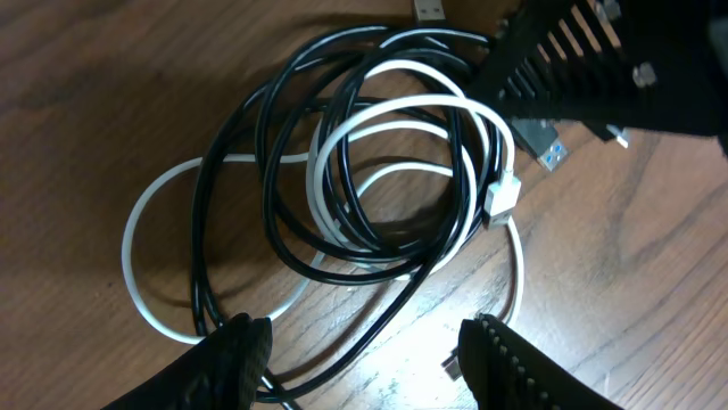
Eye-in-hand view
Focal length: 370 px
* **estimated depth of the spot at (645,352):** 18.8cm
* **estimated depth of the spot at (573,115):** 11.8cm
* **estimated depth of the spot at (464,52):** 16.8cm
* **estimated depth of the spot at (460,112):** 16.6cm
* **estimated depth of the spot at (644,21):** 8.5cm
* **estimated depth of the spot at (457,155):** 16.2cm
